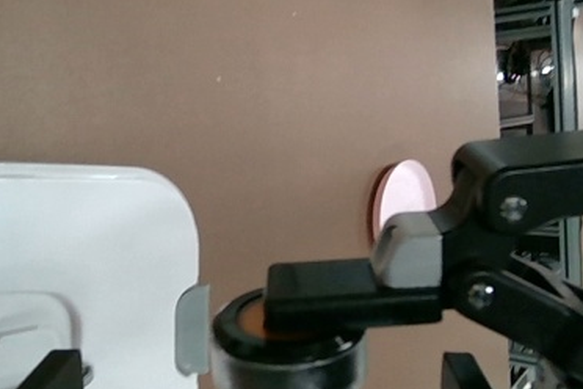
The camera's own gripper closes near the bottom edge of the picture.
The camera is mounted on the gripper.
TCP to the switch @ (282, 377) along tool axis (centimetres):
1.1
the switch @ (282, 377) lateral offset from jaws (centimetres; count right as positive):
0.5
